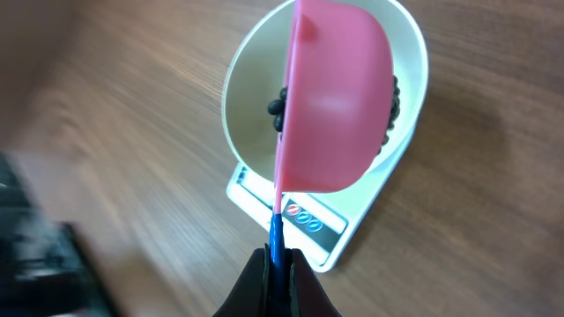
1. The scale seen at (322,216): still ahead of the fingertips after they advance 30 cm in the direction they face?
no
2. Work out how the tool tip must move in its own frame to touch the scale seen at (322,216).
You'd move 0.042 m to the right, 0.100 m down and 0.163 m forward.
